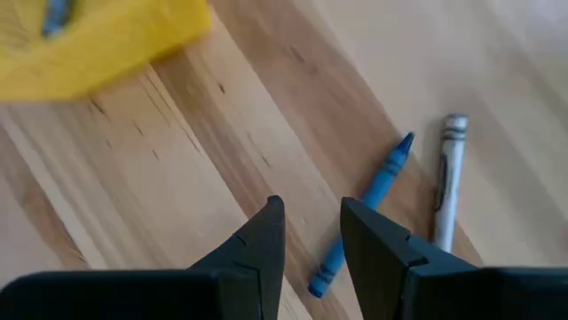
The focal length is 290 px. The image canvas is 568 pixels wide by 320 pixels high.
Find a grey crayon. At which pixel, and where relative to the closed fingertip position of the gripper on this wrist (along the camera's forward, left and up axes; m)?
[447,181], offset (0.029, -0.065, 0.008)

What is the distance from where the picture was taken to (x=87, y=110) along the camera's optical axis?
0.155 metres

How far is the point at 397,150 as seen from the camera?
5.58 inches

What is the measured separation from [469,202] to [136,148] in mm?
174

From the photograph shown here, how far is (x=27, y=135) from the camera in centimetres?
15.7

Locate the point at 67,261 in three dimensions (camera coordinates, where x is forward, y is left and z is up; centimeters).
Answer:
(15.6, 12.1, -5.6)

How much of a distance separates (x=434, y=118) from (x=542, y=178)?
6.0 cm

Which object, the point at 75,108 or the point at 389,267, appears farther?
the point at 75,108

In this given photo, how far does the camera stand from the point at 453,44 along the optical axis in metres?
0.143

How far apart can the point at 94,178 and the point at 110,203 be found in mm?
16

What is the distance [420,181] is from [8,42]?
22.4 centimetres

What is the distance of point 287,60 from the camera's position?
0.487 feet

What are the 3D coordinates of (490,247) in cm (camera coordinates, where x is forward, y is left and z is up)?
(14.2, -10.0, -4.4)

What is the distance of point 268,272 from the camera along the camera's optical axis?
6.8cm

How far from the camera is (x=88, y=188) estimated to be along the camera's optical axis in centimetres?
15.5

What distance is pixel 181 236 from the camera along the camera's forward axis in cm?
15.2

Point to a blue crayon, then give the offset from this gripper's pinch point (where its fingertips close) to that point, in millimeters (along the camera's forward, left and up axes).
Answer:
(378, 188), offset (33, -33, 5)

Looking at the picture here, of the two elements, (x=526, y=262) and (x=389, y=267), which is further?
(x=526, y=262)
